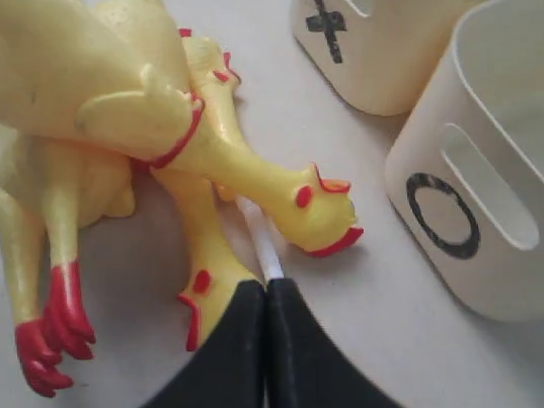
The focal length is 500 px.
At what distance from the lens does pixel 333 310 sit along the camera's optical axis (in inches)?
13.85

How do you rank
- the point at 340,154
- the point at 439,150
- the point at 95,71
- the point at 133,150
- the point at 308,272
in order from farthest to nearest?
1. the point at 340,154
2. the point at 308,272
3. the point at 439,150
4. the point at 133,150
5. the point at 95,71

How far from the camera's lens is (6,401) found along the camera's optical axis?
295mm

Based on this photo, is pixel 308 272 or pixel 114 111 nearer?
pixel 114 111

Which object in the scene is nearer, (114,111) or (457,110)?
(114,111)

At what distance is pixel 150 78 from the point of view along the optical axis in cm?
24.9

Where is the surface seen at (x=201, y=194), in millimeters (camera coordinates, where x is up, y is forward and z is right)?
(6, 324, -46)

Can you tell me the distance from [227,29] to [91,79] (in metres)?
0.25

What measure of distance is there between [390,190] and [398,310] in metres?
0.09

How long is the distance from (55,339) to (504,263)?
0.837 feet

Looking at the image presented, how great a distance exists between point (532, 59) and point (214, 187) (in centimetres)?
27.8

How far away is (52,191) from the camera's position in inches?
10.52

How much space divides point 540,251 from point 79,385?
276 mm

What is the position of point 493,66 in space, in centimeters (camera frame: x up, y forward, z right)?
(10.7, 38.7, 17.1)

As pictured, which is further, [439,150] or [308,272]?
[308,272]

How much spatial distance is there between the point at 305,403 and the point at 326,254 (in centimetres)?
29.7

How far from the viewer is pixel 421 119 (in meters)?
0.33

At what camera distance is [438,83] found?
305 mm

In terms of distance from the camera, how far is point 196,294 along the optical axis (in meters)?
0.31

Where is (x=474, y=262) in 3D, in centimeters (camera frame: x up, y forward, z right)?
(-3.8, 33.3, 13.2)

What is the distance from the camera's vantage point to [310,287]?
0.36m

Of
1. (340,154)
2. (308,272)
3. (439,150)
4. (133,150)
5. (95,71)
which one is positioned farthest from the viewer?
(340,154)

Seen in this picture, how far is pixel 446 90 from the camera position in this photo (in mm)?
295
